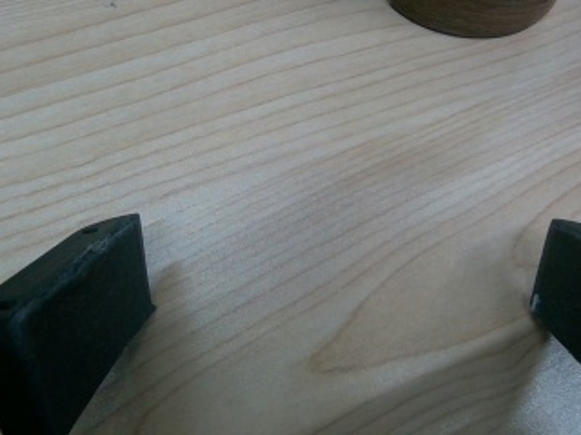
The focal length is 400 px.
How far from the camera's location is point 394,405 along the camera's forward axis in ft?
0.278

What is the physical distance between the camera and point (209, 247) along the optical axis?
101mm

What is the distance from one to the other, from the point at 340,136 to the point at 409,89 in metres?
0.029

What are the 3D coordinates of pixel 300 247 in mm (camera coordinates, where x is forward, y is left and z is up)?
(101, -3, -8)

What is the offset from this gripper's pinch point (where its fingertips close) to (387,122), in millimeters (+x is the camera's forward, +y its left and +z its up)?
(4, -16, 36)

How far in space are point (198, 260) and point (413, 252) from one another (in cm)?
5.4

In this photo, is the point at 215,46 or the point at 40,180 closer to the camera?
the point at 40,180

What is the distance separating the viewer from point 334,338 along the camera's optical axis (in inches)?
3.58

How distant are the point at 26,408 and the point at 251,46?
0.115 m

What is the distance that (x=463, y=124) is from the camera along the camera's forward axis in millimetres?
116

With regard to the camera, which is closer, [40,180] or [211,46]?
[40,180]

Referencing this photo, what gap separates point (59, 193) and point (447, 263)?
0.105 m

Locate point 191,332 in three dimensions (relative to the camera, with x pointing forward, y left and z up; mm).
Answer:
(92, 23, -27)

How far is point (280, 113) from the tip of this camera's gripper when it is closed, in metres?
0.043

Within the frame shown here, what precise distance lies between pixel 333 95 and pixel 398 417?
90mm

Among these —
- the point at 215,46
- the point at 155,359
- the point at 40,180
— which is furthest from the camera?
the point at 215,46

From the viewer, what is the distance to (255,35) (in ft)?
0.437

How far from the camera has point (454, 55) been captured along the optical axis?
0.420 feet

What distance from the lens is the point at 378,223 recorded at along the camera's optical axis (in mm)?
103

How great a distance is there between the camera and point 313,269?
0.098 metres

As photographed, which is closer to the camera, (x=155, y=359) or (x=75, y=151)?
(x=155, y=359)

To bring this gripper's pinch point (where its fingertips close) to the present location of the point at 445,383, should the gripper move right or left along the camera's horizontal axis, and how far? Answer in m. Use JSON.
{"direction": "right", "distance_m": 0.021}

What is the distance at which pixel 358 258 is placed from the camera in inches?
3.90

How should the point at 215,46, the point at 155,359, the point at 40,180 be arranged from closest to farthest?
the point at 155,359 < the point at 40,180 < the point at 215,46

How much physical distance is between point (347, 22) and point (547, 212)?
0.089 meters

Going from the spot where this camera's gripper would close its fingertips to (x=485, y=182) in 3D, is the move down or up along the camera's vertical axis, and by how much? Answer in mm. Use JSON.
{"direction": "up", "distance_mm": 17}

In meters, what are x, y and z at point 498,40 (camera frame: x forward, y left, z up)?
(0.131, -0.071, 0.060)
